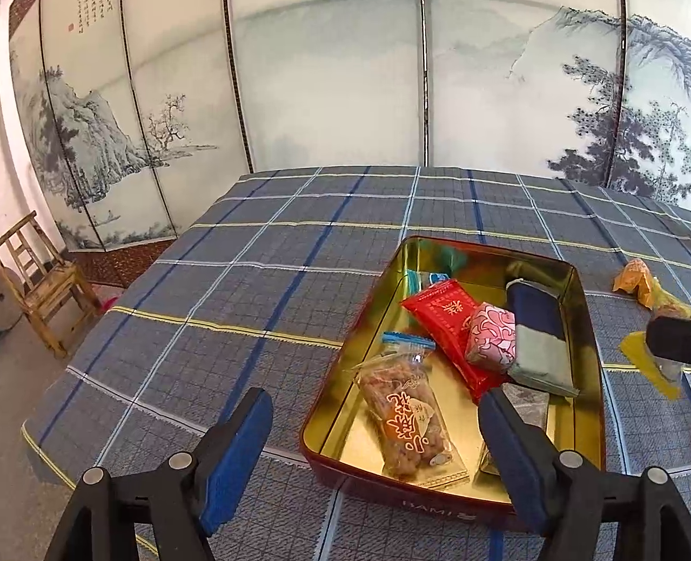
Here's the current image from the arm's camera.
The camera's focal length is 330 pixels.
(1) Point to an orange packet, then give the depth in inches. Write "N/A" for anything that's not in the picture.
Solution: (635, 281), 10.6 in
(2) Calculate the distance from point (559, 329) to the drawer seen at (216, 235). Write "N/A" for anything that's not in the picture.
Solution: N/A
(3) Estimate the real-world distance between point (381, 182) and point (134, 268).
Solution: 53.7 in
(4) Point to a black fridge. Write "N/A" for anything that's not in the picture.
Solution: N/A
